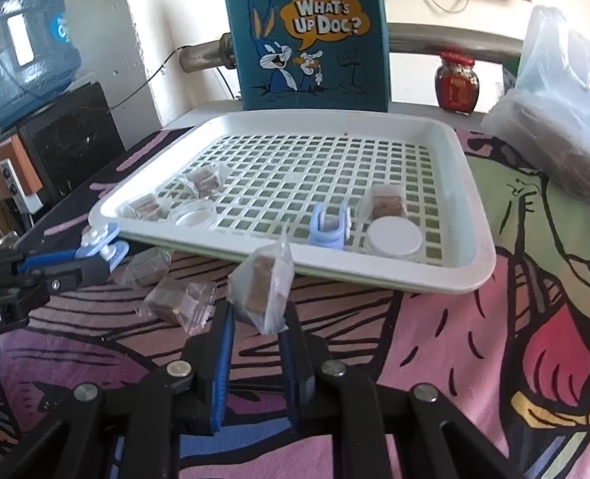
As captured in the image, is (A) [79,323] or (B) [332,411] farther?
(A) [79,323]

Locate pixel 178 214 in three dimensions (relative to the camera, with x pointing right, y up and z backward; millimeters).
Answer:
(-96, 21, -241)

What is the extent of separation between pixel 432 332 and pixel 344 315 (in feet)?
0.18

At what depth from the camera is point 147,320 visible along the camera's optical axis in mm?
182

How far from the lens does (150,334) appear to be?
17.4cm

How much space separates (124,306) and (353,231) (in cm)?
17.2

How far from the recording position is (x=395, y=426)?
0.220ft

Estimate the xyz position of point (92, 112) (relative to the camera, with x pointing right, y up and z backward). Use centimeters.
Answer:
(-37.1, 23.9, -44.2)

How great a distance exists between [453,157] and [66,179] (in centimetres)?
55.2

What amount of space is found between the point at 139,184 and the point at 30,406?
230mm

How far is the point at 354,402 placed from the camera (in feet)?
0.22

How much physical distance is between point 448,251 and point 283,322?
14.0 centimetres

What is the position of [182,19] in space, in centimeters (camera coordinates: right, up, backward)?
(-23.1, 48.8, -51.4)

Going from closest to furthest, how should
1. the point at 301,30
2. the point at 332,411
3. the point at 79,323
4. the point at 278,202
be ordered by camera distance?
the point at 332,411, the point at 79,323, the point at 278,202, the point at 301,30

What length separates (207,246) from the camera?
0.584ft

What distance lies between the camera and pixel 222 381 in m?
0.07

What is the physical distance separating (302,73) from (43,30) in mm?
459

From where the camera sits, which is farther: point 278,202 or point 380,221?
point 278,202

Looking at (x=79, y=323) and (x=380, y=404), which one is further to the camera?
(x=79, y=323)

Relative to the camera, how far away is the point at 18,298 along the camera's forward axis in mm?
97

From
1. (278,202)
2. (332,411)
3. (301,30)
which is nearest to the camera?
(332,411)

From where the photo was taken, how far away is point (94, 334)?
17.3cm

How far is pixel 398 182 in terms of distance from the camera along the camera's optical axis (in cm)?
25.9
